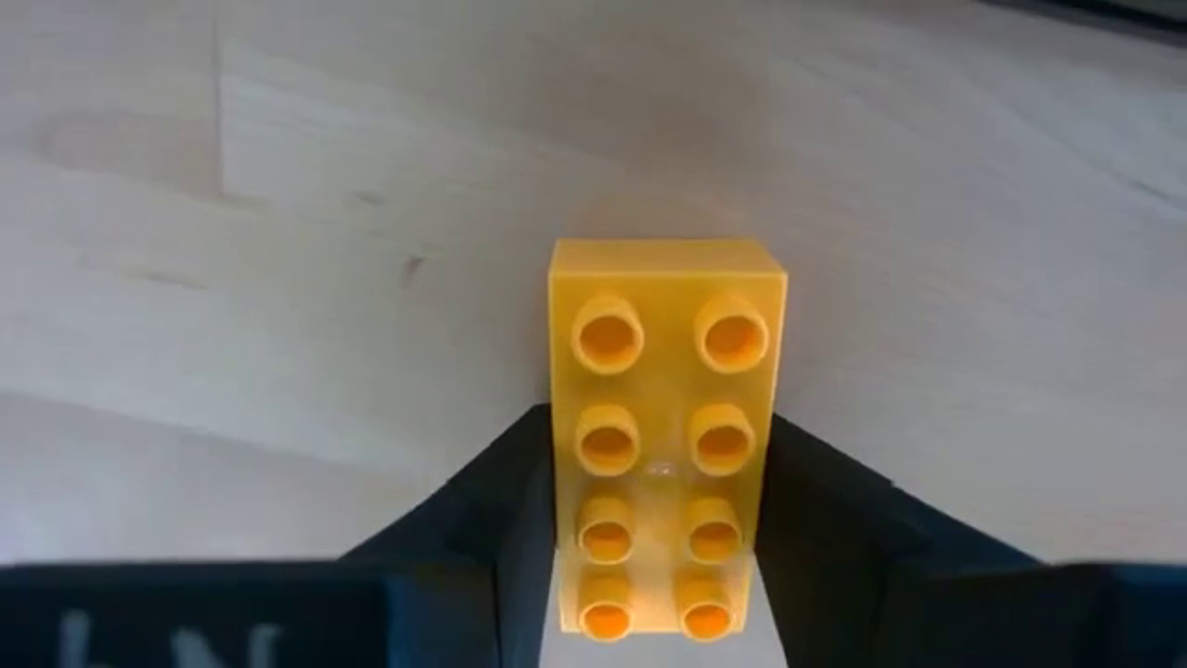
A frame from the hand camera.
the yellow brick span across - 29 mm
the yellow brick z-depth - 82 mm
